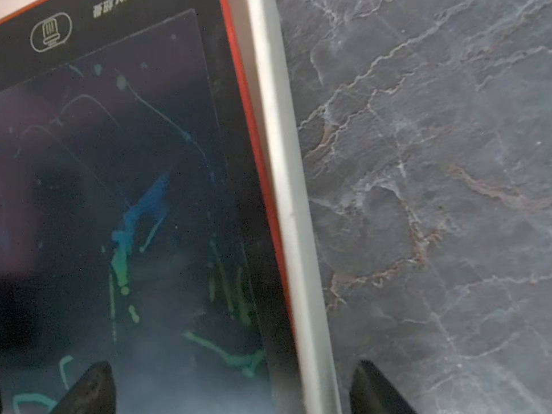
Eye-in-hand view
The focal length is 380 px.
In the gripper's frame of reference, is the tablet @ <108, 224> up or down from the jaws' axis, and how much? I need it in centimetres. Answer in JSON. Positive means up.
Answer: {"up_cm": 1.0}
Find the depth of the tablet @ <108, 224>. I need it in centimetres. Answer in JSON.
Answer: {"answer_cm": 14.2}
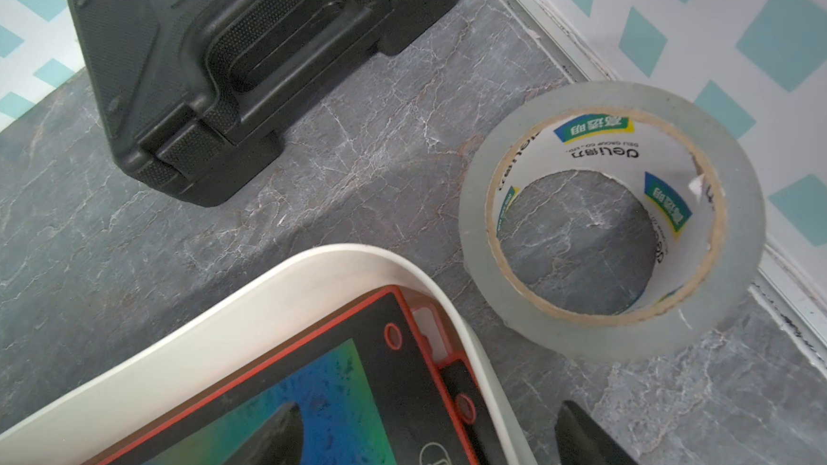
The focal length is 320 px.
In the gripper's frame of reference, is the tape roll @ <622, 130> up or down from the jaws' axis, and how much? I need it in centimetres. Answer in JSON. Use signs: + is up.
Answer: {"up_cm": 6.9}
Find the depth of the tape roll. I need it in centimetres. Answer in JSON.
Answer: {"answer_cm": 13.4}
